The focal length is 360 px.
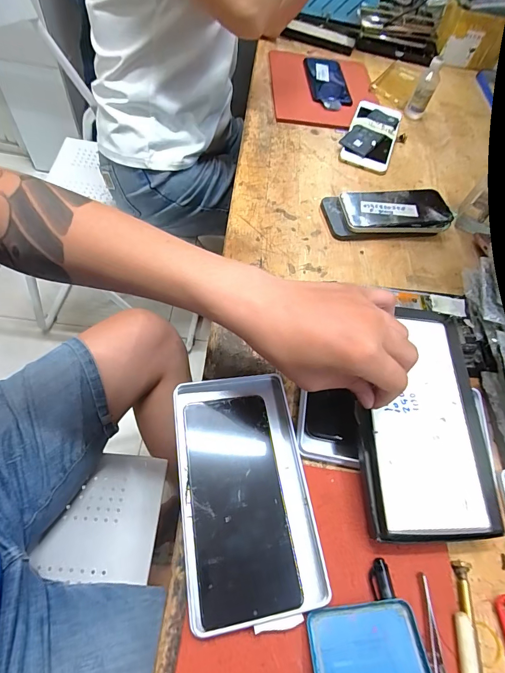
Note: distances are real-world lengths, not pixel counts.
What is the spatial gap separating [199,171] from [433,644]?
734mm

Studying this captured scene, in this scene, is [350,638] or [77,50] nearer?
[350,638]

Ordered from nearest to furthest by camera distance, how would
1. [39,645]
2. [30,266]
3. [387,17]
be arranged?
[30,266], [39,645], [387,17]

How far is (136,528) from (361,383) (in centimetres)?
43.4

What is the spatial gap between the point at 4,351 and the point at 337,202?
1.06m

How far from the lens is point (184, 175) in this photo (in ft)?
2.26

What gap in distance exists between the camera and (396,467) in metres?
0.29

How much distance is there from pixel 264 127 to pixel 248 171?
114 mm

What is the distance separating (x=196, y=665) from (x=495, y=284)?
1.374 feet

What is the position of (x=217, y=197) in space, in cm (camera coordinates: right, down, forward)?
(-7.2, -28.8, 74.2)

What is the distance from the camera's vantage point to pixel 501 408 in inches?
13.42

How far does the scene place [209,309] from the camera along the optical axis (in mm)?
260

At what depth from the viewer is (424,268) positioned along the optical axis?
1.493ft

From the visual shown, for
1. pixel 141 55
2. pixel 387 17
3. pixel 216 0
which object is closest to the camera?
pixel 216 0

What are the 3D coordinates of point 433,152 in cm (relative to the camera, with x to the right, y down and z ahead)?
(29.5, -30.0, 58.1)

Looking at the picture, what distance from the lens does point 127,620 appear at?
0.41m

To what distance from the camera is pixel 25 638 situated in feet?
1.20

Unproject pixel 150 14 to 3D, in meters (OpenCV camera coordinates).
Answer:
(-0.154, -0.488, 0.543)

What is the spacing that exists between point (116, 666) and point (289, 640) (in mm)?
241

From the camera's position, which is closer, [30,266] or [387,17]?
[30,266]

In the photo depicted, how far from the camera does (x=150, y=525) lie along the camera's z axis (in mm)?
537

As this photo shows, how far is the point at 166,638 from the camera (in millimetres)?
250

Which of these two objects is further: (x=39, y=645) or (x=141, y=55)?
(x=141, y=55)
